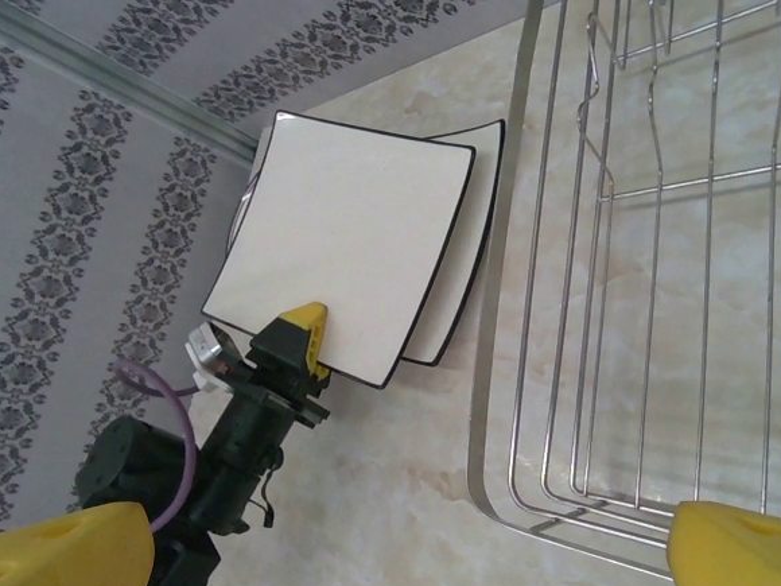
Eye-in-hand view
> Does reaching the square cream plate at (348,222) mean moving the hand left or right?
Going by the photo, left.
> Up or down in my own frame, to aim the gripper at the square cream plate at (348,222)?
Go down.
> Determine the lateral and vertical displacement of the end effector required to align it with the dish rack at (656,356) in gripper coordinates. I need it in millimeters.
Move the gripper 158 millimeters to the right and 88 millimeters down.
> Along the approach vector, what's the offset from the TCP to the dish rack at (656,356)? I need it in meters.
0.223 meters ahead.
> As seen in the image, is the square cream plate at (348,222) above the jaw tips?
Yes.
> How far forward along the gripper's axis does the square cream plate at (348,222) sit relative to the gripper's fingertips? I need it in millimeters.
I'd say 393 millimeters.
